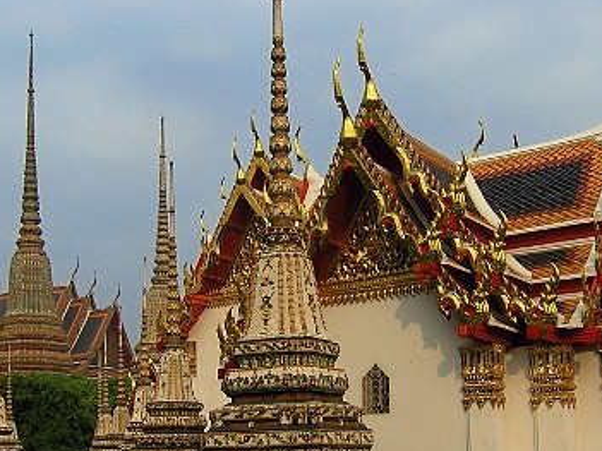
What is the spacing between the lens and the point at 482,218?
52.7 ft

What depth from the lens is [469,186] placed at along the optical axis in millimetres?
16689

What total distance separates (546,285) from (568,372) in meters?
1.18

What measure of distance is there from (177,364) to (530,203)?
235 inches

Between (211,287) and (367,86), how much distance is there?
5191 millimetres

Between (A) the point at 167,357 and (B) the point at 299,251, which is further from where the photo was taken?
(A) the point at 167,357

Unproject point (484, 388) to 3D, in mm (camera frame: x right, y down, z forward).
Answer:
(2248, 2001, 13916)

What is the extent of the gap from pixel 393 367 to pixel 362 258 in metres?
1.51

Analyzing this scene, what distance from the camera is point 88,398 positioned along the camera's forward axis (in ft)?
174

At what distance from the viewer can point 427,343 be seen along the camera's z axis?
14458 millimetres

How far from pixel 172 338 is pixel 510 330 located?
6.02 metres

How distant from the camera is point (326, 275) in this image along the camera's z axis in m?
15.3

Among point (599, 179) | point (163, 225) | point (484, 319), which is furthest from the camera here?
point (163, 225)

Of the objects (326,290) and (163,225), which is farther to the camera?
(163,225)

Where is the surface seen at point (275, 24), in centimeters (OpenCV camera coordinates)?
(-27, -205, 1164)

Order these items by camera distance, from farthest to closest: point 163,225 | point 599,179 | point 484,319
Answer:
point 163,225 > point 599,179 > point 484,319

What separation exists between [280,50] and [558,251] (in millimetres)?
6255

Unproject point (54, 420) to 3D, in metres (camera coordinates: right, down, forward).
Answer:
(-11.41, 9.03, 51.42)

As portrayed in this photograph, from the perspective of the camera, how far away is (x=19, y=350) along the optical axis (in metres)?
60.9

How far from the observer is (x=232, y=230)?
726 inches

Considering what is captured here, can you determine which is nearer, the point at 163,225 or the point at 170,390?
the point at 170,390

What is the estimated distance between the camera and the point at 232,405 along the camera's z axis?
10637 mm

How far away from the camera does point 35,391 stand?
52.1m
